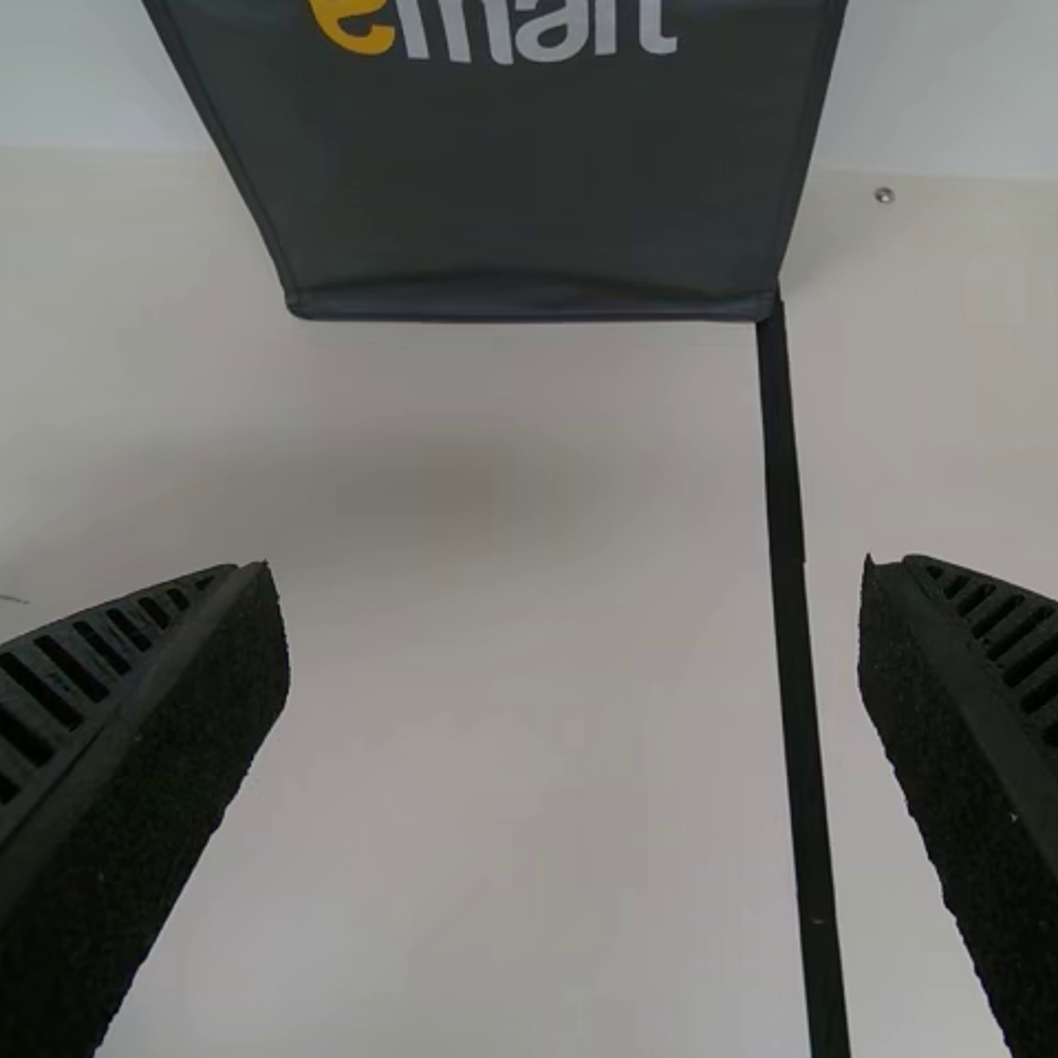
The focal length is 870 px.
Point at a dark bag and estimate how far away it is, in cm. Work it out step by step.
Position in the image: (444, 159)
Edges: (225, 159), (807, 159)
Size in pixels = 807 - 225 = 582 px
Real size: about 28.9 cm
Depth = focal length * real size / size in pixels = 870 * 28.9 / 582 = 43.2 cm
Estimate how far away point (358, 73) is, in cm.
37.1
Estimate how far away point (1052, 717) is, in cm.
8.1
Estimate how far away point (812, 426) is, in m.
0.507
